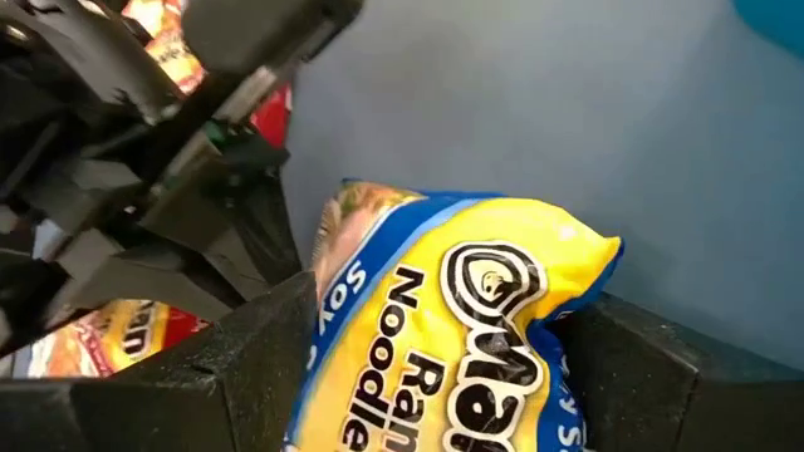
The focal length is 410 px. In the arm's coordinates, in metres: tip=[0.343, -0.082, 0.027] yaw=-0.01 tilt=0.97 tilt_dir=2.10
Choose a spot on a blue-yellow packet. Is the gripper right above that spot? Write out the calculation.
Blue-yellow packet: at (465, 328)
Where the gripper would land: (441, 294)
Error right in the image ≈ 0.014 m
Error up in the image ≈ -0.012 m
Image right, in the arm's axes = (cos(yaw), sin(yaw)) = (cos(-0.01), sin(-0.01)) = (1.000, -0.010)
Image up, in the arm's axes = (-sin(yaw), cos(yaw)) = (0.010, 1.000)
Move = error right * image right + error up * image up = 0.014 * (1.000, -0.010) + (-0.012) * (0.010, 1.000) = (0.014, -0.012) m
New position = tip + move = (0.343, -0.082) + (0.014, -0.012) = (0.357, -0.094) m
Length of the move = sqrt(0.014^2 + (-0.012)^2) = 0.018 m
Lined up (within 0.02 m)? 0.018 < 0.02, so yes
